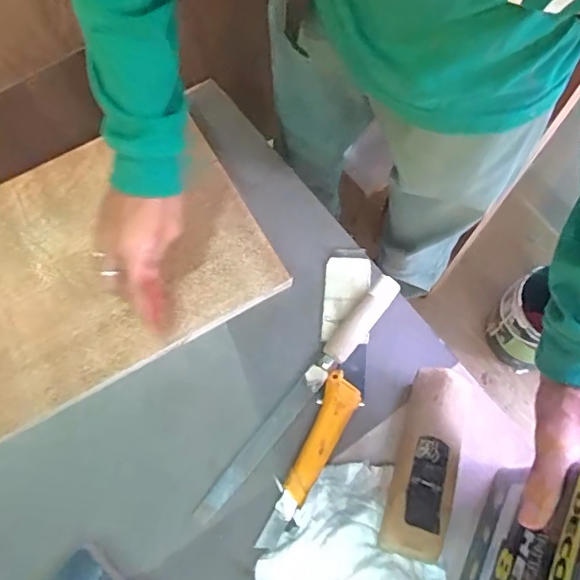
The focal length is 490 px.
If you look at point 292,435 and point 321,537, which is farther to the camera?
point 292,435

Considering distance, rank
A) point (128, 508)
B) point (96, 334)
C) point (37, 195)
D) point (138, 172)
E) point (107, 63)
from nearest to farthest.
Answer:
point (107, 63), point (138, 172), point (128, 508), point (96, 334), point (37, 195)

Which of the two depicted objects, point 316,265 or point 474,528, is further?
point 316,265

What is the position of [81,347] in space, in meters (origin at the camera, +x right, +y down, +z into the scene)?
(-0.232, 0.064, 0.542)

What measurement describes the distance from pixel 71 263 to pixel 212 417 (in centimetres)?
25.0

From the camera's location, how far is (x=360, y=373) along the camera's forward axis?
53.0 cm

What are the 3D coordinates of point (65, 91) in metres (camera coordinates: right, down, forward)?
(-0.446, -0.393, 0.966)

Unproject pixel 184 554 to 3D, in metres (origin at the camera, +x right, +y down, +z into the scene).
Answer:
(-0.101, 0.252, 0.465)

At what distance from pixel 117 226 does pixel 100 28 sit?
159 millimetres

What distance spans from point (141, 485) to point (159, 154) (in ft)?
1.079

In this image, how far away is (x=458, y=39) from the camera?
0.386 metres

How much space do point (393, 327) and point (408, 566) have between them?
9.12 inches

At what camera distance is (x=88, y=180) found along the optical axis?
0.617 meters

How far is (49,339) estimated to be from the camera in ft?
1.792

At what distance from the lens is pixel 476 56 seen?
0.394 meters

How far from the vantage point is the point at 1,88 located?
87.8cm

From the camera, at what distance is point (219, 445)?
50.8 centimetres

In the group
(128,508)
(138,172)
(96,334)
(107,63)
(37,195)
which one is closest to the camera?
(107,63)

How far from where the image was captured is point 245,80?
1.082 metres

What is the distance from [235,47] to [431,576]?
1.031 metres

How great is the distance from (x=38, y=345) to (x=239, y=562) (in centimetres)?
31.6

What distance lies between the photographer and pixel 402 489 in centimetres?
44.3

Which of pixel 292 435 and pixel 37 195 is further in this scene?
pixel 37 195
